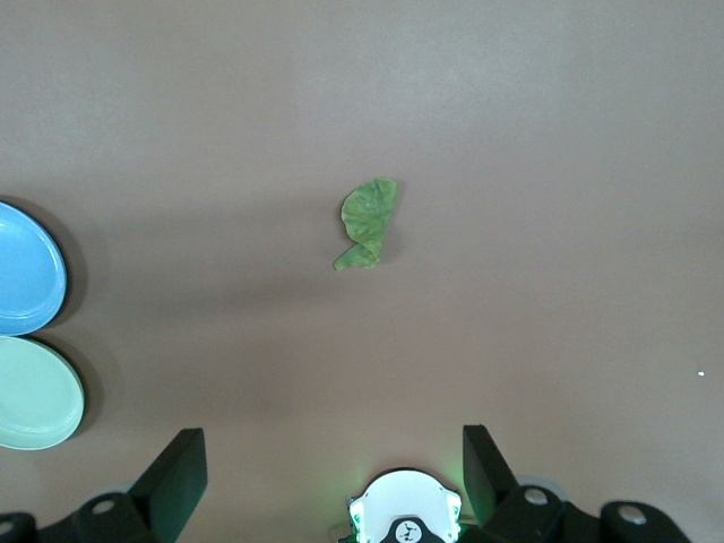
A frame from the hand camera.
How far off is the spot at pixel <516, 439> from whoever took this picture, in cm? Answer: About 71 cm.
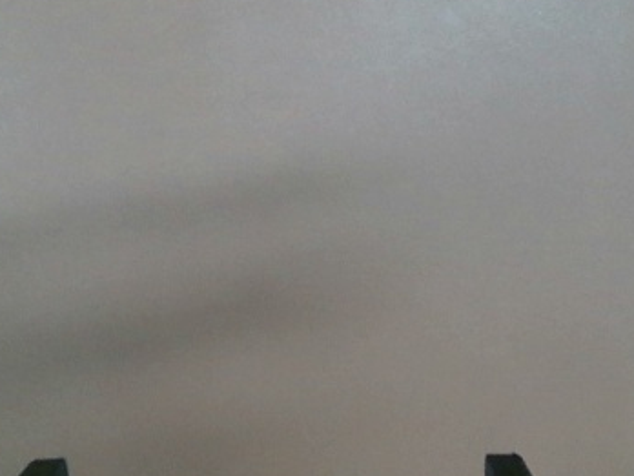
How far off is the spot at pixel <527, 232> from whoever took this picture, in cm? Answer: About 59 cm.
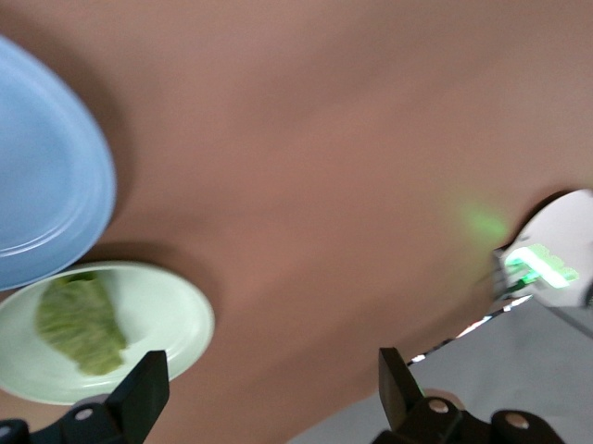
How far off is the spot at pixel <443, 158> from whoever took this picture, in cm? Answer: About 40 cm.
